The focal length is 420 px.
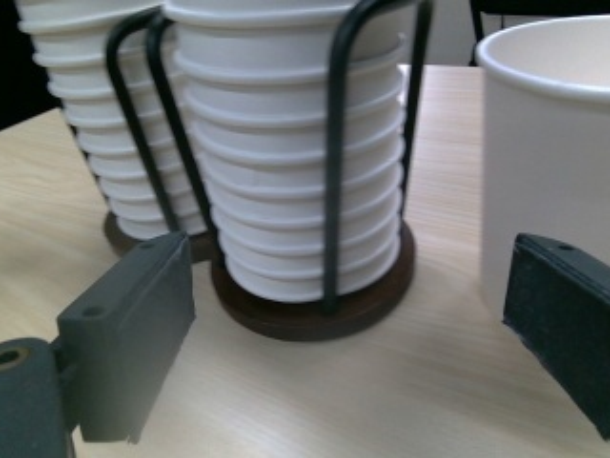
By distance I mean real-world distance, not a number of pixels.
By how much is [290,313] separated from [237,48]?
4.31 inches

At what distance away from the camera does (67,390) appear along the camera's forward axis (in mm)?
64

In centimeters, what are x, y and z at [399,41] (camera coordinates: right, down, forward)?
(3.3, -6.5, 14.2)

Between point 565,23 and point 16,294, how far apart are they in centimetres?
30.1

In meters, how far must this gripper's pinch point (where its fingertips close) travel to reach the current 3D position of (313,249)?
0.050

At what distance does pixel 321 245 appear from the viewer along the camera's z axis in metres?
0.162

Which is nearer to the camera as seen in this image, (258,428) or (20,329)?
(258,428)

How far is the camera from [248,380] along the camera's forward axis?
17.1cm

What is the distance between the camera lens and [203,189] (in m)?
0.189

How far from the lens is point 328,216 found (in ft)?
0.489

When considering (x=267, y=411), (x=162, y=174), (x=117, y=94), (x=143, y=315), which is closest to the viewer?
(x=143, y=315)

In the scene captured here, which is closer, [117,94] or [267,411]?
[267,411]

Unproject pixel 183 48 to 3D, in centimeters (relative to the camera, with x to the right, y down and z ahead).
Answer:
(-4.1, -6.1, 14.1)

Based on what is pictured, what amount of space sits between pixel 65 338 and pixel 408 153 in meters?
0.161

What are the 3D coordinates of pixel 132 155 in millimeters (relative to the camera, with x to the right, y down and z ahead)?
(-85, -36, 206)

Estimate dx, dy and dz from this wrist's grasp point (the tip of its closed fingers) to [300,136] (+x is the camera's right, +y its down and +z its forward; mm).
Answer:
(-12, -37, 25)

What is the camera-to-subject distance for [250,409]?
161mm

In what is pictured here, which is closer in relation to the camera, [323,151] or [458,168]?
[323,151]

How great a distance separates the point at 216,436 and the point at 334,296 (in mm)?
69

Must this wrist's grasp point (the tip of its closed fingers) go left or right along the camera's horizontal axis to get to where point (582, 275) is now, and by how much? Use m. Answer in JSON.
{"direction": "right", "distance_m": 0.039}

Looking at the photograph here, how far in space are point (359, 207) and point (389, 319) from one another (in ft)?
0.197

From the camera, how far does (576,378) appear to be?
0.075 metres

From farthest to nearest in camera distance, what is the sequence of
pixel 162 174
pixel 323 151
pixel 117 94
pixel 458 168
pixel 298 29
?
pixel 458 168 → pixel 162 174 → pixel 117 94 → pixel 323 151 → pixel 298 29

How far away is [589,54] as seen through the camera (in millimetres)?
163

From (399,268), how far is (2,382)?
16.7 centimetres

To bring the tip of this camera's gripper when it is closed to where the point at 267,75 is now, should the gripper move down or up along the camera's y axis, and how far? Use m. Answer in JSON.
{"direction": "up", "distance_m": 0.053}

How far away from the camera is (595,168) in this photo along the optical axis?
114 mm
